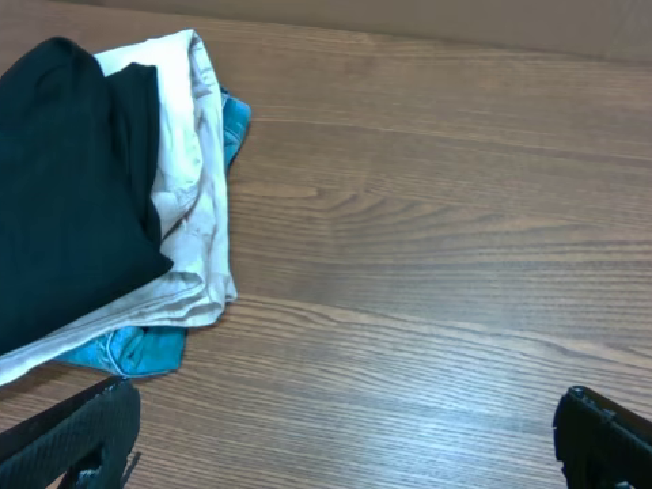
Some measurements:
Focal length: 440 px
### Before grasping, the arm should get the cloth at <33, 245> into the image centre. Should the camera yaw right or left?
left

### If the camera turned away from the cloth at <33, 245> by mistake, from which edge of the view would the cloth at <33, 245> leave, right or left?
left

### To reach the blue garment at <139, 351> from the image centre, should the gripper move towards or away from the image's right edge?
away from

